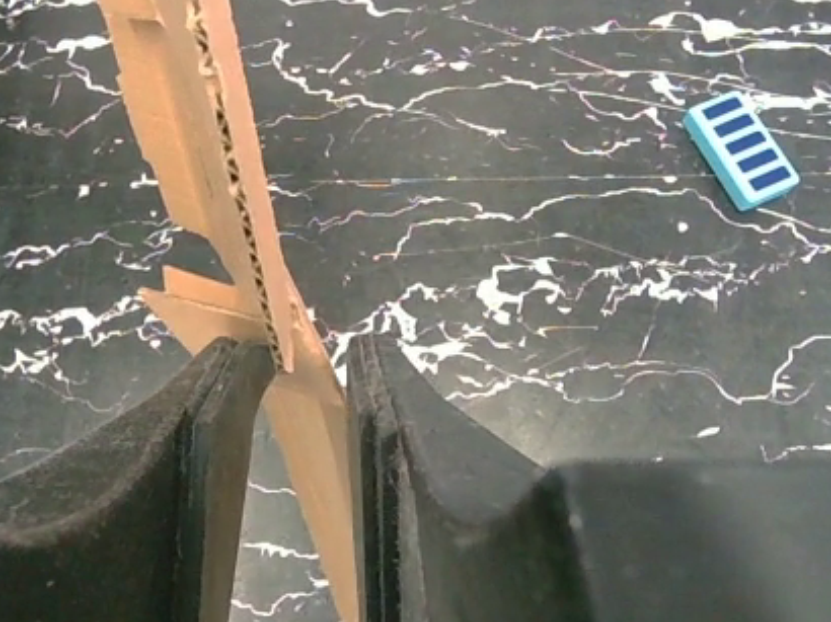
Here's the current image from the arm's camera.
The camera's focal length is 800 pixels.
1. How far is the small blue striped block beyond where the jaws currently end, along the gripper axis? Tell me briefly.
Close to 0.204 m.
2. left shift needed to align gripper with the small blue striped block? Answer yes or no.
no
